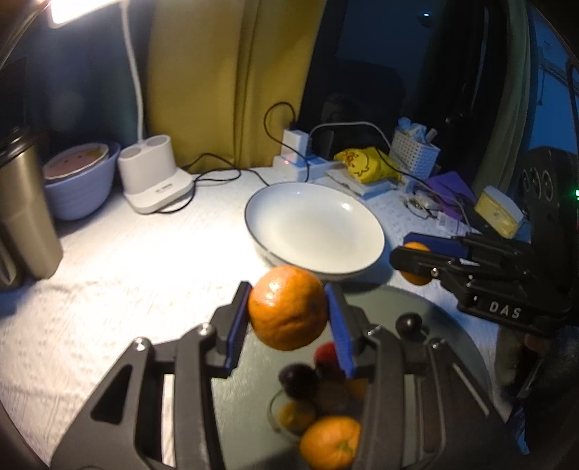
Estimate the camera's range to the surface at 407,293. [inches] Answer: 9.1 in.
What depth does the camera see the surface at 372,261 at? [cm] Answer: 22.5 cm.
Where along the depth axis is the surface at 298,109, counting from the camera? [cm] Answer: 35.8 cm.
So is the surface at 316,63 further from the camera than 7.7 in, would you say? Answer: Yes.
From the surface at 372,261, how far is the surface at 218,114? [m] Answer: 0.311 m.
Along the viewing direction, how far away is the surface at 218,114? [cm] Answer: 30.8 cm.
